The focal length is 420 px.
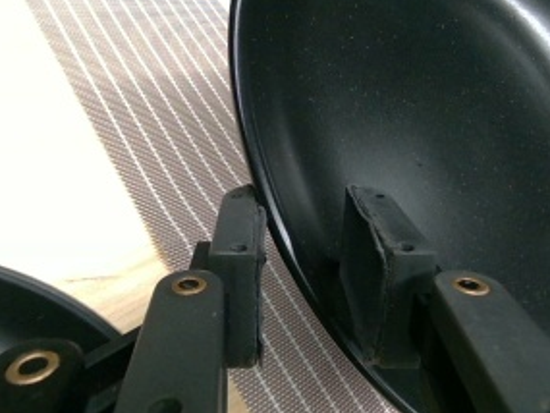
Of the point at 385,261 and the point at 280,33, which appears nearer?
the point at 385,261

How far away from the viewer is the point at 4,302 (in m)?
0.136

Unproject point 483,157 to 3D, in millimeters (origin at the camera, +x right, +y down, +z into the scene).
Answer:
(89, -21, 179)

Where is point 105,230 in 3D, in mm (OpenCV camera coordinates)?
(-81, 11, 198)

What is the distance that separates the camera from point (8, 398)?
5.1cm

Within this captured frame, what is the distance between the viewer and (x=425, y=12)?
0.594 ft

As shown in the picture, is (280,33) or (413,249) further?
(280,33)

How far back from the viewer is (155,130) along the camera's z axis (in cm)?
24.3

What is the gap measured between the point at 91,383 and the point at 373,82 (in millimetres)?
144

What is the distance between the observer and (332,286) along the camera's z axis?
0.328 ft

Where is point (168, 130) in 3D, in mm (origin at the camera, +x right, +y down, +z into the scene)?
(-63, -45, 248)

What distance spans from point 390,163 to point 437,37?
0.067 m

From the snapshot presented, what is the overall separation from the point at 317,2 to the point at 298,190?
0.079 metres

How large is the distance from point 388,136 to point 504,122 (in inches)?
2.51

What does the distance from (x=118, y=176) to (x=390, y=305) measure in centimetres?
17.6

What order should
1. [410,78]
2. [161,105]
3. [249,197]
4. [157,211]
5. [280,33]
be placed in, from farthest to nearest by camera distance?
[161,105]
[157,211]
[410,78]
[280,33]
[249,197]

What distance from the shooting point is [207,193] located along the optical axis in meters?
0.235

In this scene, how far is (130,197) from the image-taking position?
0.213m

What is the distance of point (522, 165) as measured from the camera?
0.604 feet

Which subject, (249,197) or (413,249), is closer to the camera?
(413,249)

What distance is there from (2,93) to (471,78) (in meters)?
0.230

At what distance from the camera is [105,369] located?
0.063 metres

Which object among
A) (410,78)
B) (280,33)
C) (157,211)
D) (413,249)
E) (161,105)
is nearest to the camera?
(413,249)
